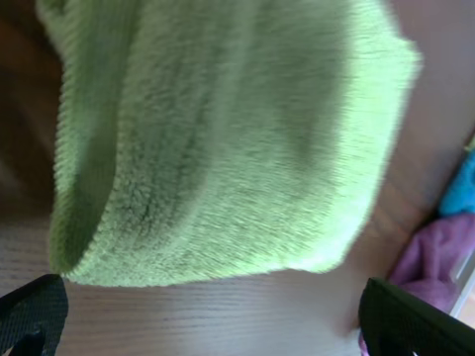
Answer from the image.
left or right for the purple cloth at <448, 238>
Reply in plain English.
I'd say right.
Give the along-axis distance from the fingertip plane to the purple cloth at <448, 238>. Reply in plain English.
Estimated 9.8 inches.
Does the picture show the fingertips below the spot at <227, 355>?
No.
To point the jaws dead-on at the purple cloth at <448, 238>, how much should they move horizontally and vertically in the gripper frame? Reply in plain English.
It's 11.6 inches right and 6.6 inches down.
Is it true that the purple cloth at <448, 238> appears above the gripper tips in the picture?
Yes.
